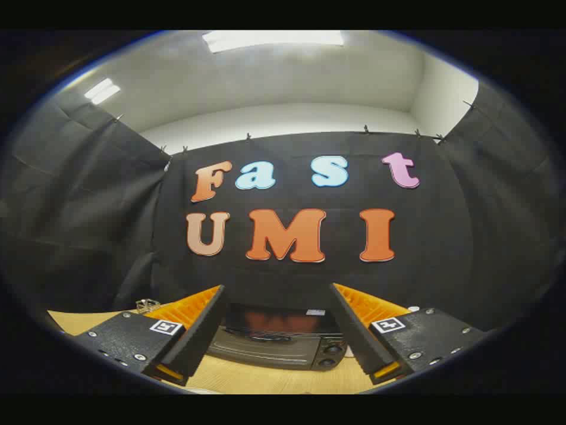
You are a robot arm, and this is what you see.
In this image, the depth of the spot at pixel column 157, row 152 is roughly 111.9 cm.
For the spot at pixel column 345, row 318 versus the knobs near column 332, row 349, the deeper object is the knobs near column 332, row 349.
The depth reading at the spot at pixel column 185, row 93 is 176.6 cm.
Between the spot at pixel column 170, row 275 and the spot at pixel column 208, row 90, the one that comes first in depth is the spot at pixel column 170, row 275.
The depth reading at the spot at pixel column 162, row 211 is 107.6 cm.
